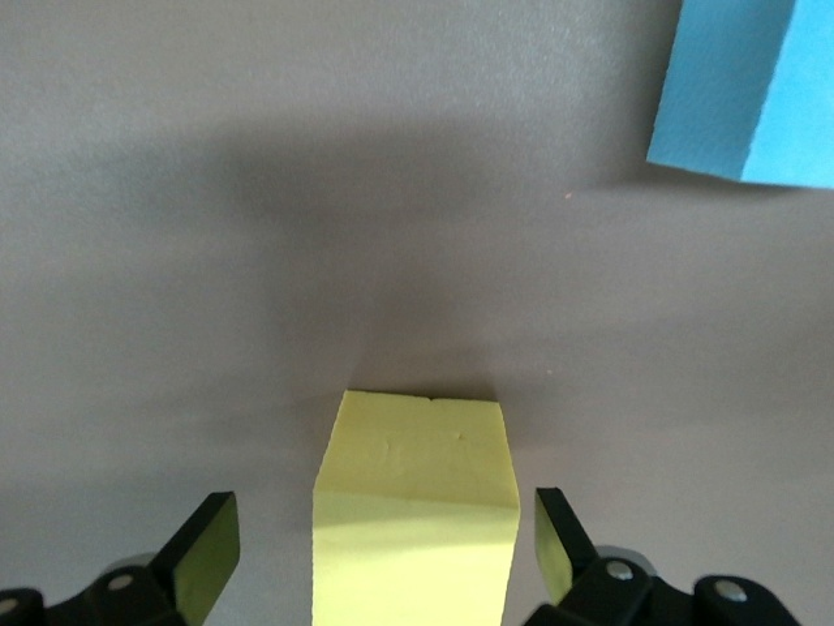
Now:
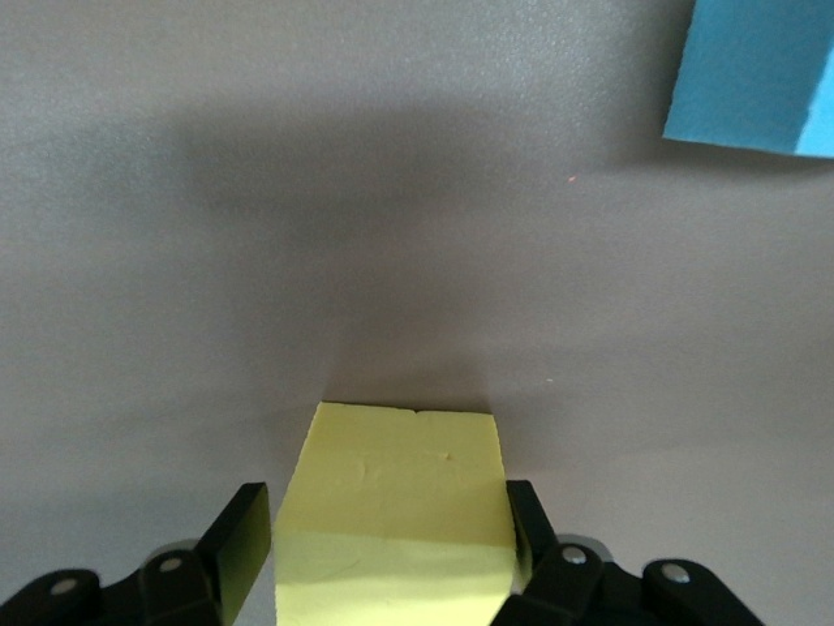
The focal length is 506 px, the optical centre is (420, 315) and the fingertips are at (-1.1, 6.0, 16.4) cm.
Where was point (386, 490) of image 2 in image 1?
[407, 462]
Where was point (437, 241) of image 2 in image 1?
[451, 249]
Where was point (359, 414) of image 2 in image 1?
[381, 401]
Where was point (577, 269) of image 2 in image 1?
[573, 273]
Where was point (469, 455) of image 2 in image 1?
[478, 436]
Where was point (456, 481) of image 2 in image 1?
[467, 457]
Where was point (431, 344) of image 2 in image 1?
[445, 339]
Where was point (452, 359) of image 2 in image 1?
[463, 352]
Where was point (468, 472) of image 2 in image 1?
[477, 449]
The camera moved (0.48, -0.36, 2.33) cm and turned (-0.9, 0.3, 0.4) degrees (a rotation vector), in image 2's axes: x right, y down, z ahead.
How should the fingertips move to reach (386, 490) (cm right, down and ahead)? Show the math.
Match in image 1: (407, 462)
Lens distortion: small
Without the rotation = (407, 462) rotated by (0.9, -0.3, -0.4) degrees = (405, 454)
Shift in y = 454 - 490 = -36 px
Pixels from centre = 454 - 315 = 139 px
Depth = (focal length * move down - pixels from centre * move ahead) / shift = (506 * (-0.36) - 139 * 2.33) / (-36) = (-182.16 - 323.87) / (-36) = -506.03 / (-36) = 14.1 cm
Right of the camera = (x - centre x) * depth / focal length = (386 - 420) * 14.1 / 506 = -0.9 cm
Down from the camera = (y - centre y) * depth / focal length = (490 - 315) * 14.1 / 506 = 4.9 cm
Offset = (right, down, depth) - fingertips = (-0.9, 4.9, 14.1) - (-1.1, 6.0, 16.4) = (0.2, -1.1, -2.3) cm
Between the fingers? maybe
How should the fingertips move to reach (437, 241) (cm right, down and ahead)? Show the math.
Match in image 1: (451, 249)
Lens distortion: small
Without the rotation = (451, 249) rotated by (0.9, -0.3, -0.4) degrees = (448, 241)
Shift in x = 448 - 437 = 11 px
Pixels from centre = 448 - 420 = 28 px
Depth = (focal length * move right - pixels from centre * move ahead) / shift = (506 * 0.48 - 28 * 2.33) / 11 = (242.88 - 65.24) / 11 = 177.64 / 11 = 16.1 cm
Right of the camera = (x - centre x) * depth / focal length = (437 - 420) * 16.1 / 506 = 0.5 cm
Down from the camera = (y - centre y) * depth / focal length = (241 - 315) * 16.1 / 506 = -2.4 cm
Offset = (right, down, depth) - fingertips = (0.5, -2.4, 16.1) - (-1.1, 6.0, 16.4) = (1.6, -8.4, -0.3) cm
Between the fingers? no
